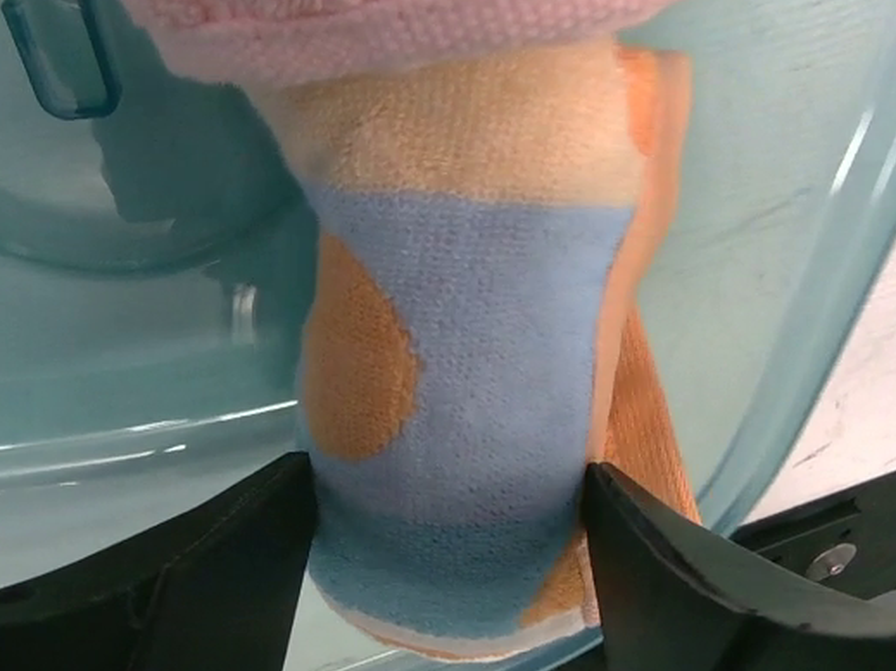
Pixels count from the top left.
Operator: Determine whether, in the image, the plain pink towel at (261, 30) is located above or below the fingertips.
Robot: above
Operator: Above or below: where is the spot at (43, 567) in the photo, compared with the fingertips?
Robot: below
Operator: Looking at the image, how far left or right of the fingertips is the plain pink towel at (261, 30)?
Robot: 22 mm left
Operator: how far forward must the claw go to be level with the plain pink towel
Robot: around 8 mm
